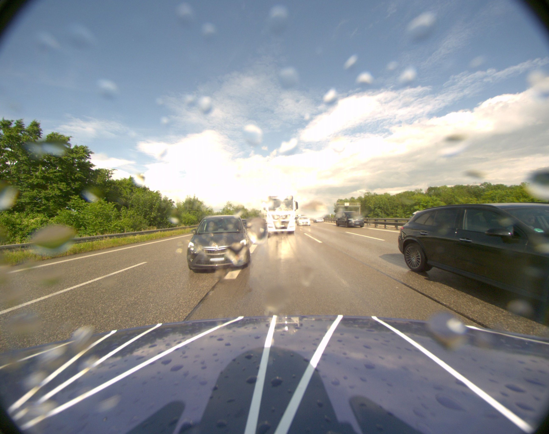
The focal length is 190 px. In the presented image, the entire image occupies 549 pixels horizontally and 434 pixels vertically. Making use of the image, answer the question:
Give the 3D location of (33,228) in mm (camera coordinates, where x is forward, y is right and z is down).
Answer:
(11108, -13971, 559)

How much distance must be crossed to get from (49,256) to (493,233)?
50.8 ft

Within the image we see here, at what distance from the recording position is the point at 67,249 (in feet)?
31.9

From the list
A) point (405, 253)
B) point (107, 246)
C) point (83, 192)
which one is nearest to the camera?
point (405, 253)

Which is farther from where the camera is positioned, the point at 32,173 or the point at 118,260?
the point at 32,173

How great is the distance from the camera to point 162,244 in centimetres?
1306

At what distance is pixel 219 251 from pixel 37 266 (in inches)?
329

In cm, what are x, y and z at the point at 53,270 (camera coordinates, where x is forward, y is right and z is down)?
(693, -798, 184)

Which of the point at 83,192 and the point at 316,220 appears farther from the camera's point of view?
the point at 316,220

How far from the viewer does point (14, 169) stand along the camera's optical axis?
13.8 m

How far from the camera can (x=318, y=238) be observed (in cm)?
1391

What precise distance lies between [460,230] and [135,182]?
34835mm

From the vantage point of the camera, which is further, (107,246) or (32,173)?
(32,173)

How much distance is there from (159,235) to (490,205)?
2799 inches

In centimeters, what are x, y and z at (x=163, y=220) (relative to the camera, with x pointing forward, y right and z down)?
(2365, -1375, 10)

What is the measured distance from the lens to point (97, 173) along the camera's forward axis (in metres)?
19.0

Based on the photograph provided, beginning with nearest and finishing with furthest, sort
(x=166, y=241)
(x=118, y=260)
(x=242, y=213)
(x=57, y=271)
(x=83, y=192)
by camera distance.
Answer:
1. (x=57, y=271)
2. (x=118, y=260)
3. (x=166, y=241)
4. (x=83, y=192)
5. (x=242, y=213)

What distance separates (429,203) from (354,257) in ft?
209

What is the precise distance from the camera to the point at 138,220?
19717 mm

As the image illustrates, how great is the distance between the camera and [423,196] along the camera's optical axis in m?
58.9

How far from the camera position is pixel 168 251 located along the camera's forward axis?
33.2ft

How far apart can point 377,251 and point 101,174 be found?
81.0ft

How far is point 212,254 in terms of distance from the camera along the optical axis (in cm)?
506
